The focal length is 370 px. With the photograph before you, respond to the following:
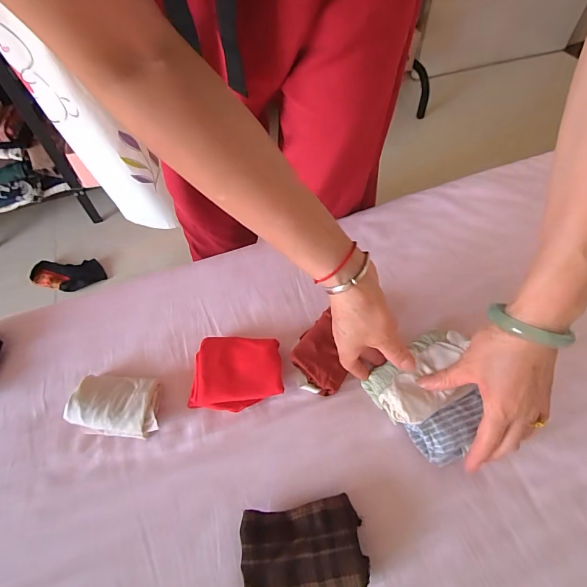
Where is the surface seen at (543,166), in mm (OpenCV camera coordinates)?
(403, -205, 599)

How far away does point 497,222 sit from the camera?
554 mm

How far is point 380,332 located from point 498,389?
10.7cm

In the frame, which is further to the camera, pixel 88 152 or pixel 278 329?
pixel 88 152

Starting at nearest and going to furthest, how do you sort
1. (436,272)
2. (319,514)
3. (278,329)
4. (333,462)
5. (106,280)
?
(319,514)
(333,462)
(278,329)
(436,272)
(106,280)

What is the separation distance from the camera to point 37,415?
41.9 centimetres

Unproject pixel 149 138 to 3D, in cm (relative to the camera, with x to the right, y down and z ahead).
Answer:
(-9.9, -10.7, 25.5)

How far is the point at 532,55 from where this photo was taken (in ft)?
5.948

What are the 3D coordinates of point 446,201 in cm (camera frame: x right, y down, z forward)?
(24.1, -14.5, 58.6)

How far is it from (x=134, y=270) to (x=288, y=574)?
0.995 metres

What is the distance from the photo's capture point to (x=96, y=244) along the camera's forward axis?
118.1 centimetres

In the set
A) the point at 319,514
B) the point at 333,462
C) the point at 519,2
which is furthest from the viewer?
the point at 519,2

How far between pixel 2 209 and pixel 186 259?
0.539 metres

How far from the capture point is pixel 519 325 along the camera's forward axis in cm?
30.1

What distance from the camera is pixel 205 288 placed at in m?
0.507

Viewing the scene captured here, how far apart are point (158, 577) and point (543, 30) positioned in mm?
2478

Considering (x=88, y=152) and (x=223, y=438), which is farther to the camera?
(x=88, y=152)

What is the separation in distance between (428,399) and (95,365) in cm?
38.2

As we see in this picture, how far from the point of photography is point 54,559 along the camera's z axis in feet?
1.132

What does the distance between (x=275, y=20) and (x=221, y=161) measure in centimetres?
23.2

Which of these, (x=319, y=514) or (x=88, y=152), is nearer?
(x=319, y=514)

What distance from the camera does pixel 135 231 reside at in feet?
3.911

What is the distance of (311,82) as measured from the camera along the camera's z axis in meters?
0.451
